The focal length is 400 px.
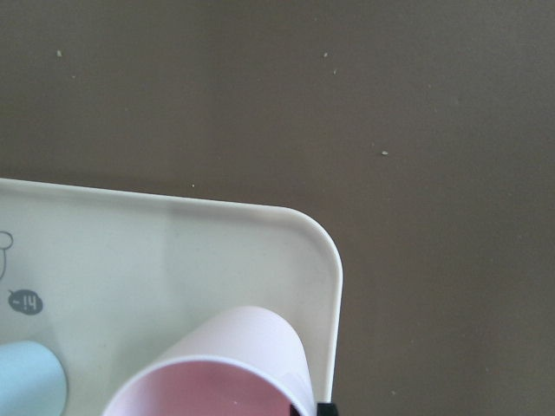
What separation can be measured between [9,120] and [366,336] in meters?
0.26

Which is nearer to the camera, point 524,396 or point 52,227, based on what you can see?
point 524,396

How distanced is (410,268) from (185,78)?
0.17m

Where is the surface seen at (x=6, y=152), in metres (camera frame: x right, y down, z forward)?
(-0.182, -0.036, 0.268)

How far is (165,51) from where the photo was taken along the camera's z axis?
0.24 metres

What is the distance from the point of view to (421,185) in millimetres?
202

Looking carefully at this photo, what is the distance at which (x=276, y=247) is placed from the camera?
21.9cm

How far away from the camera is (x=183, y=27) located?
0.23 metres

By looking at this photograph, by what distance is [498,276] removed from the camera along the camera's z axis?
19.2 cm

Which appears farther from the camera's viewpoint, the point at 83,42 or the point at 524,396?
the point at 83,42

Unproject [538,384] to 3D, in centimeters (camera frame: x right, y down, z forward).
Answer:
(12.2, 8.4, 18.8)

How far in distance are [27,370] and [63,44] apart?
8.10 inches

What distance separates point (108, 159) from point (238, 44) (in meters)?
0.10

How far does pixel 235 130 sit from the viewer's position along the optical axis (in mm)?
227

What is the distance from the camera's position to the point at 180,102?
23.6cm

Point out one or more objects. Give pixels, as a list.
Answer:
- pink cup [226, 364]

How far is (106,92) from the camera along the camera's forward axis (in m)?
0.25

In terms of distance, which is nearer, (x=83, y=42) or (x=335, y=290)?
(x=335, y=290)
